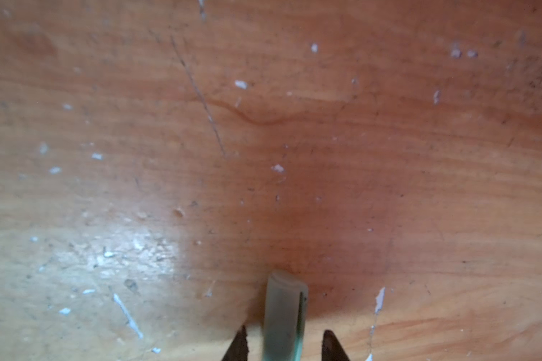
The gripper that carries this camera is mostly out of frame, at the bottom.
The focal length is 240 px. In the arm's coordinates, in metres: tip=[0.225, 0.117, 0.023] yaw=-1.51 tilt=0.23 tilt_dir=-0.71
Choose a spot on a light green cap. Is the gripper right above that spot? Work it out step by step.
Light green cap: pixel (282, 333)
Going straight down, the gripper lands at: (282, 344)
Offset right in the picture: about -0.001 m
Offset up in the picture: about 0.006 m
Picture right, in the arm's axes = (cos(yaw), sin(yaw)) = (cos(-1.51), sin(-1.51)) = (0.061, -0.998)
Picture up, in the arm's axes = (-sin(yaw), cos(yaw)) = (0.998, 0.061)
Move = offset right * picture right + offset up * picture up = -0.001 * (0.061, -0.998) + 0.006 * (0.998, 0.061) = (0.006, 0.001) m
Target = tip + move = (0.225, 0.117) + (0.006, 0.001) = (0.231, 0.118) m
Distance to move = sqrt(0.006^2 + 0.001^2) = 0.006 m
Lined up (within 0.02 m)? 0.006 < 0.02, so yes
